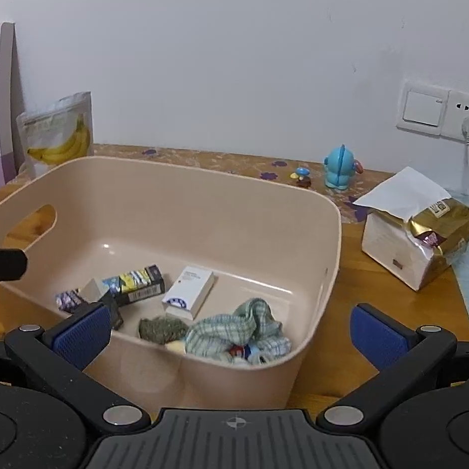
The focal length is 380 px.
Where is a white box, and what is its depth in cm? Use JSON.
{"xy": [189, 291], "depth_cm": 36.7}
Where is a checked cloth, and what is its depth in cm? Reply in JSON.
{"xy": [239, 329], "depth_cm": 25.6}
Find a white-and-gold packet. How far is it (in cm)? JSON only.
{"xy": [420, 228], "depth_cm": 38.3}
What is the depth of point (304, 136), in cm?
66.2
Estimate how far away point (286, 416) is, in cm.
5.7
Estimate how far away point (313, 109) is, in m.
0.631
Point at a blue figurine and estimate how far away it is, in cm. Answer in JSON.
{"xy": [340, 168], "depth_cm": 57.0}
